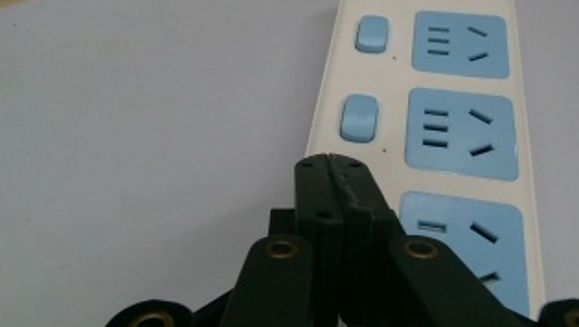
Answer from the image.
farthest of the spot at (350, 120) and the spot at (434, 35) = the spot at (434, 35)
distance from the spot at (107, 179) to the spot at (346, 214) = 12 centimeters
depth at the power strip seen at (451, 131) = 13 centimeters
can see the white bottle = no
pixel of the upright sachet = not in frame
